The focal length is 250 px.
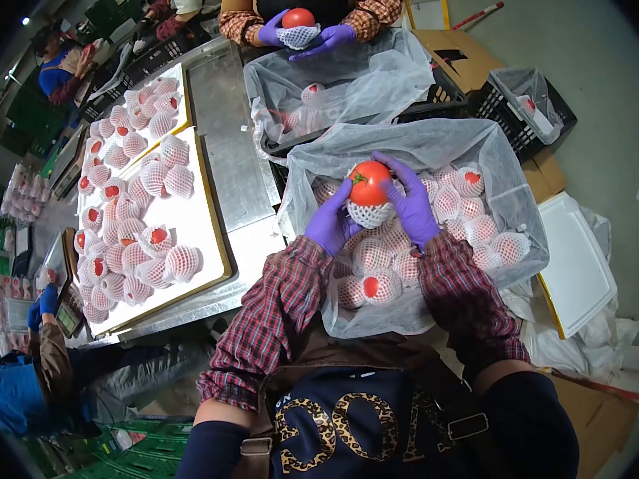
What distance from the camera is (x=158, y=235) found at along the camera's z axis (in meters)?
0.494

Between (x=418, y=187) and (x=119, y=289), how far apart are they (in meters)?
0.735

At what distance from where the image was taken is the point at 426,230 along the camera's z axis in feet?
1.097

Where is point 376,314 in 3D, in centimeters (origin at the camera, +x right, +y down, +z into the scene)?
(9.1, 12.0, 37.5)

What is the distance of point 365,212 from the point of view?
352 mm

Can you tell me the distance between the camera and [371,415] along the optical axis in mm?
175

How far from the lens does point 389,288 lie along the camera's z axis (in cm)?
49.4

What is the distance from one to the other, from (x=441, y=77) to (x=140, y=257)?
882 mm

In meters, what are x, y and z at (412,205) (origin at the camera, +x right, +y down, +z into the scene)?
(0.128, -0.048, 0.319)

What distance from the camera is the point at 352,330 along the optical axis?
36.0 cm

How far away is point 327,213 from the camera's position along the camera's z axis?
1.142ft

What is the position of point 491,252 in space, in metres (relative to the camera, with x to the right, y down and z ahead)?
(0.358, 0.026, 0.421)

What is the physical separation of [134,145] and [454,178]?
0.978 metres

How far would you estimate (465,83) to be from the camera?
86.1 centimetres

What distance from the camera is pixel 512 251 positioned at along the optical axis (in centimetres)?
40.1

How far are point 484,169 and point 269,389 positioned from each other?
1.990 ft

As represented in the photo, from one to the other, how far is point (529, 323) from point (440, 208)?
4.218 feet
